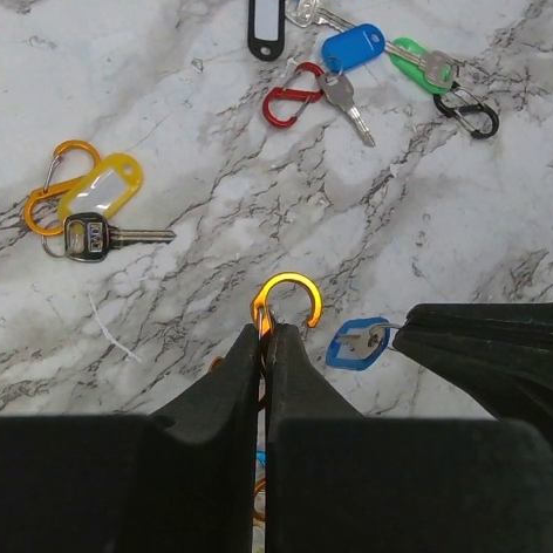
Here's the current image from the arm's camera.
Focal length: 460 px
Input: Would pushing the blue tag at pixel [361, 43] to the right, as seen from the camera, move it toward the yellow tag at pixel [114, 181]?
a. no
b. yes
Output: a.
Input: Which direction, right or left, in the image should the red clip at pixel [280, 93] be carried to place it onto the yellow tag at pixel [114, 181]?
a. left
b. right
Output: a.
